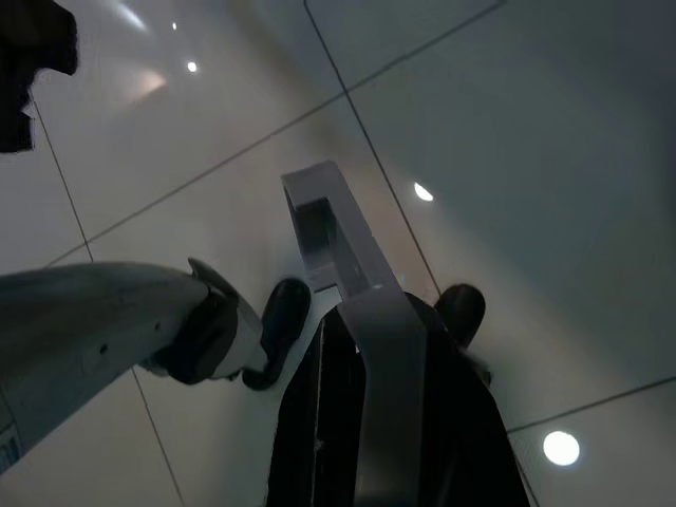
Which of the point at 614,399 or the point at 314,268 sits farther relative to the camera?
the point at 614,399

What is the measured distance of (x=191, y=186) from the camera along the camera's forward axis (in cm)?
74.4

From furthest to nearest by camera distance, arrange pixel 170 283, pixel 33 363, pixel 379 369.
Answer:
1. pixel 170 283
2. pixel 33 363
3. pixel 379 369

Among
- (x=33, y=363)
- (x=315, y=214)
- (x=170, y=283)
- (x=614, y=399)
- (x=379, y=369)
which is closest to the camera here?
(x=379, y=369)

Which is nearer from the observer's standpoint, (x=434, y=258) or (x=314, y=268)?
(x=314, y=268)

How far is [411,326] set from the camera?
77 millimetres

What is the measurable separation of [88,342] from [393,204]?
0.49 meters

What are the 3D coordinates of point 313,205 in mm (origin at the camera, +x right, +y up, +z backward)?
(-7, 12, -116)

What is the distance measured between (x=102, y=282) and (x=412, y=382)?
236 mm

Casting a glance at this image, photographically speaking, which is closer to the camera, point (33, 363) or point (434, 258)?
point (33, 363)

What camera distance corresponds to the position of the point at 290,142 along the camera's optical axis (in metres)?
0.70

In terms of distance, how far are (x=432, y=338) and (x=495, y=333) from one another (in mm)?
593

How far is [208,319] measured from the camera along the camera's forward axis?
342 millimetres

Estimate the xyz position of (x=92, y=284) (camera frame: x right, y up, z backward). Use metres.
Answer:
(-0.141, -0.020, -0.243)

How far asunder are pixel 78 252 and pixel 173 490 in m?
0.46

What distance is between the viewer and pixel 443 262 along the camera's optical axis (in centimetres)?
63.2

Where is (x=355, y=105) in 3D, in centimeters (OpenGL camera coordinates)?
(2.7, 22.7, -67.2)

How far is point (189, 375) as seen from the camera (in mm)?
337

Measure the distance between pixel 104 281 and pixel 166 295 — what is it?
0.05 metres

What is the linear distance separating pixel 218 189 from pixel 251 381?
12.72 inches

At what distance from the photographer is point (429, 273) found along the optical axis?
63.5cm

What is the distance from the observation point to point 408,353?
0.07 meters

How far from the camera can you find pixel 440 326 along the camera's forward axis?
8.0 centimetres
